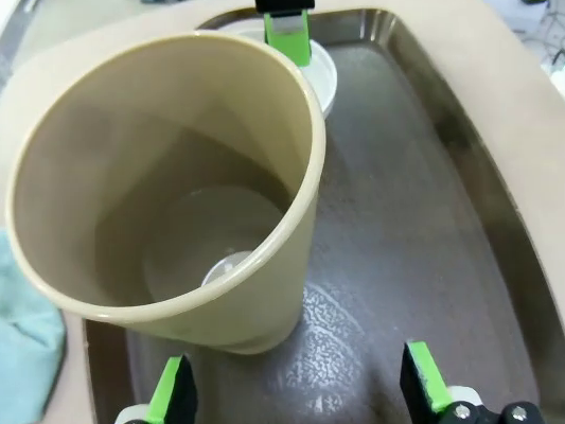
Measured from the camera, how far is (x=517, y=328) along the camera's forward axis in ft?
0.70

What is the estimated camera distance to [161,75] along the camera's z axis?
121 mm

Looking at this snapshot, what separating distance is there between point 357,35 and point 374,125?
0.11m

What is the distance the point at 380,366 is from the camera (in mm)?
210

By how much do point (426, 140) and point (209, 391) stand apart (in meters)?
0.24

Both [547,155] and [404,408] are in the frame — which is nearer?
[404,408]

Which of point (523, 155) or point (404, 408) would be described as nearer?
point (404, 408)

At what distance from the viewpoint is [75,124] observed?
4.56 inches

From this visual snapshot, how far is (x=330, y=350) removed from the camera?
8.52 inches

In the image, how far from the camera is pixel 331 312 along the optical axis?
0.746ft

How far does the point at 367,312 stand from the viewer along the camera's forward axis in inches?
8.89

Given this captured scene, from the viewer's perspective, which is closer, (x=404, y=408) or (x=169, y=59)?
(x=169, y=59)

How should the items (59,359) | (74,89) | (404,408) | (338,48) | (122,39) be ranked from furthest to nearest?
(122,39) > (338,48) > (59,359) > (404,408) > (74,89)

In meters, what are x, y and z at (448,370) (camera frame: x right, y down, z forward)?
(0.102, 0.094, 0.205)

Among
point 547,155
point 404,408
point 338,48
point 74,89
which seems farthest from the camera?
point 338,48

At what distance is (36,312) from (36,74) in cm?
29.3

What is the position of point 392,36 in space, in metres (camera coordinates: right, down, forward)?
(0.103, -0.164, 0.326)

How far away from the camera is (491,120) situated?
298 millimetres

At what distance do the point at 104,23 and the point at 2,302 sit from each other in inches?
87.26

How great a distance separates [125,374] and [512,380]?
0.24m

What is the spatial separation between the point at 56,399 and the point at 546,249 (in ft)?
1.20

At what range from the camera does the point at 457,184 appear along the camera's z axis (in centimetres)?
26.4

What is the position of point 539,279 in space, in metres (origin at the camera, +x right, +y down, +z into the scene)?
(0.166, 0.041, 0.207)
